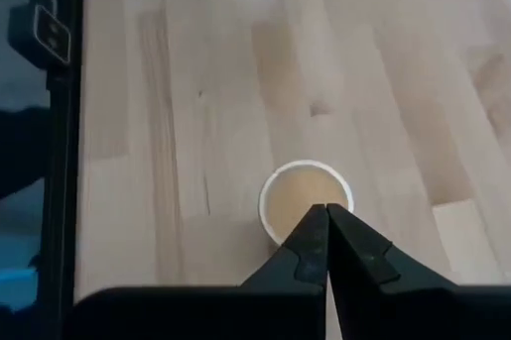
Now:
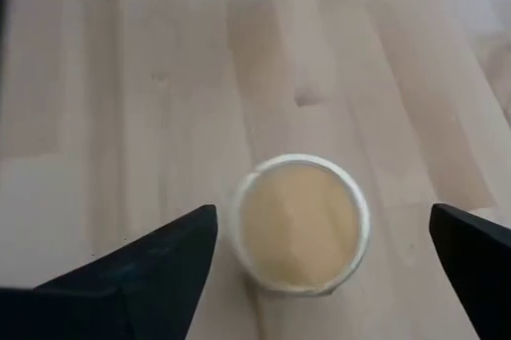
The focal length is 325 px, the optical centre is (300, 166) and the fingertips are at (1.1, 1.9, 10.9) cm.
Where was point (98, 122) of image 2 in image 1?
[156, 129]
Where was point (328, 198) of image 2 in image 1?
[325, 194]
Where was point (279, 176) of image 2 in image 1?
[291, 177]
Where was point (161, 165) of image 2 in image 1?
[203, 166]
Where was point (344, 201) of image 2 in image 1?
[337, 196]
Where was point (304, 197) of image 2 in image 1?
[309, 193]
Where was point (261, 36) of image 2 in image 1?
[280, 55]
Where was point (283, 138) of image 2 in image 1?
[297, 144]
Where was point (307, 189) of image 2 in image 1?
[311, 188]
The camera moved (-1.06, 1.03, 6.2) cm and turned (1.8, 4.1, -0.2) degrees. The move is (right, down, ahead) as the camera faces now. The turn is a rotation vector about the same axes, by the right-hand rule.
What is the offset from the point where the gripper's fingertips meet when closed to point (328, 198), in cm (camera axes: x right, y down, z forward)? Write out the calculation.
Match in image 1: (325, 194)
Lens distortion: small
Corrected for the turn = (325, 194) rotated by (-1.8, -4.1, 0.2) degrees = (302, 204)
Shift in x = 302 - 328 = -26 px
Pixels from centre = 302 - 300 = 2 px
Depth = (focal length * move right - pixels from centre * move ahead) / shift = (325 * (-1.06) - 2 * 6.2) / (-26) = (-344.5 - 12.4) / (-26) = -356.9 / (-26) = 13.7 cm
Right of the camera = (x - centre x) * depth / focal length = (328 - 300) * 13.7 / 325 = 1.2 cm
Down from the camera = (y - centre y) * depth / focal length = (198 - 166) * 13.7 / 325 = 1.3 cm
Offset = (right, down, depth) - fingertips = (1.2, 1.3, 13.7) - (1.1, 1.9, 10.9) = (0.1, -0.6, 2.8) cm
Would closing now pinch that exact spot? no
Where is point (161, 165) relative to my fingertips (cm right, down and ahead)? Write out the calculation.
Match in image 1: (203, 166)
Lens distortion: small, but the parallax is too slight for a reliable depth
Estimated depth ≈ 25.7 cm
Right of the camera = (x - centre x) * depth / focal length = (161 - 300) * 25.7 / 325 = -11.0 cm
Down from the camera = (y - centre y) * depth / focal length = (165 - 166) * 25.7 / 325 = -0.1 cm
Offset = (right, down, depth) - fingertips = (-11.0, -0.1, 25.7) - (1.1, 1.9, 10.9) = (-12.1, -2.0, 14.8) cm
Would closing now pinch that exact spot? no
